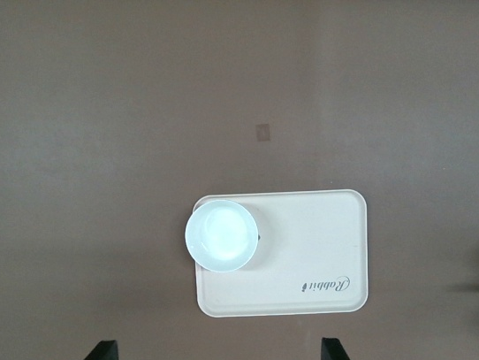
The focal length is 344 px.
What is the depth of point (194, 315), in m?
0.623
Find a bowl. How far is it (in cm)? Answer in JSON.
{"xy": [222, 234], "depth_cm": 59.4}
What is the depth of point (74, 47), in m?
0.594
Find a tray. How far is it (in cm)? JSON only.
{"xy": [311, 283], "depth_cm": 61.5}
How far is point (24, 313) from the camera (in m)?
0.628
